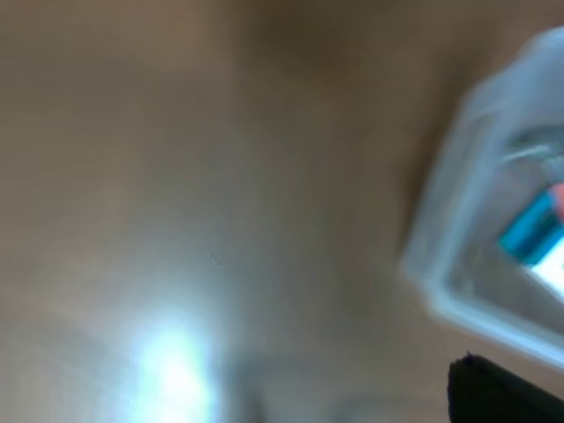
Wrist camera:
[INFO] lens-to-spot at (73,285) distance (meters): 0.360
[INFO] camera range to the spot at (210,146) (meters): 0.368
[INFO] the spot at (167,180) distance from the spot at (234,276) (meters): 0.094
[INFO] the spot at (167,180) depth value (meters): 0.366
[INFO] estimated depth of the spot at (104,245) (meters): 0.362
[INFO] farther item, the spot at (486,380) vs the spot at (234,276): spot at (234,276)
